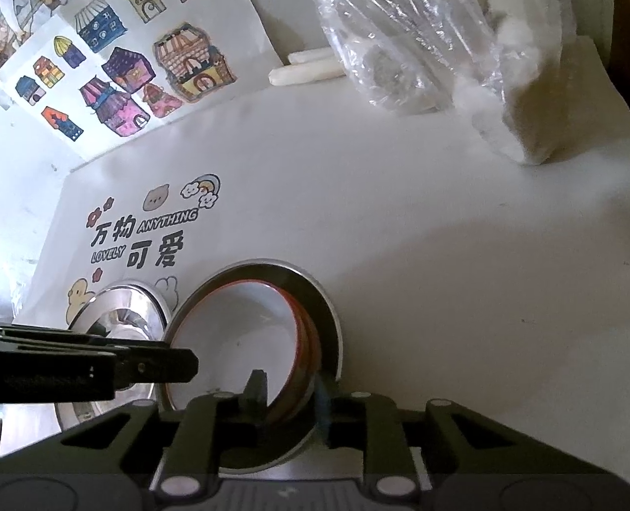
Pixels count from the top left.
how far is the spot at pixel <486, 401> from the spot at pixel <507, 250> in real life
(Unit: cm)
9.8

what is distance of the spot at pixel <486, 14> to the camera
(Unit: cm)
17.3

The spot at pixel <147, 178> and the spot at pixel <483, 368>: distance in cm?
41.7

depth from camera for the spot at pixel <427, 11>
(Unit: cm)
19.2

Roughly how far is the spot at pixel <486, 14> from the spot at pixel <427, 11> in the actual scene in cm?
3.9

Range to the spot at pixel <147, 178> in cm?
42.4

